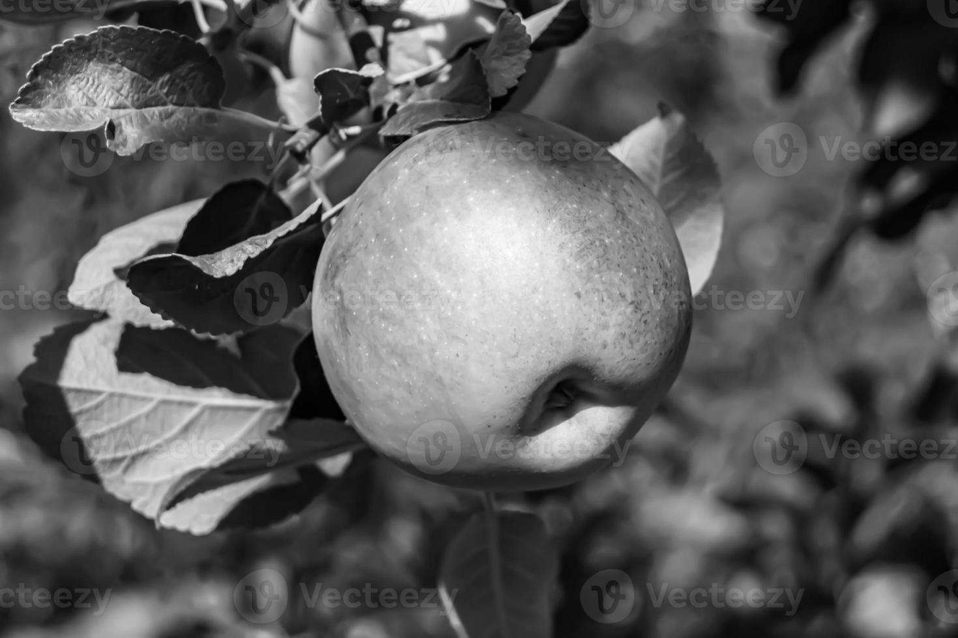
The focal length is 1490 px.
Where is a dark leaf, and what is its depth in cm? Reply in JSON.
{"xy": [234, 278], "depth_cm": 29.8}
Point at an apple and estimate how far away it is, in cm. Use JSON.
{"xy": [502, 304], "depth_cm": 27.2}
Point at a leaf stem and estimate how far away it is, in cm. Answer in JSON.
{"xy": [256, 120], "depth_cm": 32.0}
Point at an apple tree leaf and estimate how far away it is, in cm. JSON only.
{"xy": [153, 403], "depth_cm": 35.3}
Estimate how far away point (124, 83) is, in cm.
30.4
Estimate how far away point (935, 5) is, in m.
0.433
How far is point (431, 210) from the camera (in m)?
0.281
